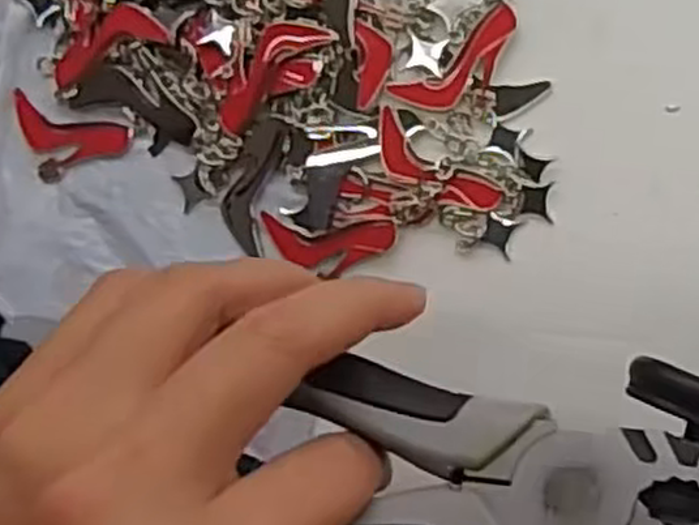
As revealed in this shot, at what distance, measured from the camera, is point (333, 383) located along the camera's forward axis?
0.712 ft

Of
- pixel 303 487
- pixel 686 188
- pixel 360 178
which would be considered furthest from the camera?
pixel 360 178

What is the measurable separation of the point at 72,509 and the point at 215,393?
0.03 metres

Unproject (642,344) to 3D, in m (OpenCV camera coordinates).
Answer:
(0.088, 0.025, 0.273)

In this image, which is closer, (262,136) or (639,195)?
(639,195)

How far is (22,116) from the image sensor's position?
35.0 centimetres

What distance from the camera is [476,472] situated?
0.20 m

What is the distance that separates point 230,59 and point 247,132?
0.02 meters

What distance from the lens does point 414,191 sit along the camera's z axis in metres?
0.29

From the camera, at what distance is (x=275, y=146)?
31.6 cm

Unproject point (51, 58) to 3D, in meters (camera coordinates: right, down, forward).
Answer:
(-0.101, -0.071, 0.344)

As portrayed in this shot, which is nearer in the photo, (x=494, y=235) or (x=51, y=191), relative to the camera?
(x=494, y=235)

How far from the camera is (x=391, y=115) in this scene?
299 millimetres

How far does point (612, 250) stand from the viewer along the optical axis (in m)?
0.28

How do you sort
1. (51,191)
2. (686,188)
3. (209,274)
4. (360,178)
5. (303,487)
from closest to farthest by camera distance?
(303,487) < (209,274) < (686,188) < (360,178) < (51,191)

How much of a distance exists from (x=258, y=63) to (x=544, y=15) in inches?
3.73

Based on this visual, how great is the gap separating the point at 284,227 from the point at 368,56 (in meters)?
0.06

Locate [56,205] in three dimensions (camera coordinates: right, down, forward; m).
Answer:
(-0.098, -0.020, 0.342)

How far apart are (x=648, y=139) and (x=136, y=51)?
0.567 feet

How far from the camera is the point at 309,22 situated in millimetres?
312

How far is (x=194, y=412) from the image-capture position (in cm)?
18.8

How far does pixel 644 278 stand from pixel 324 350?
120 mm

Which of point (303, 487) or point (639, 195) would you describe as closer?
point (303, 487)
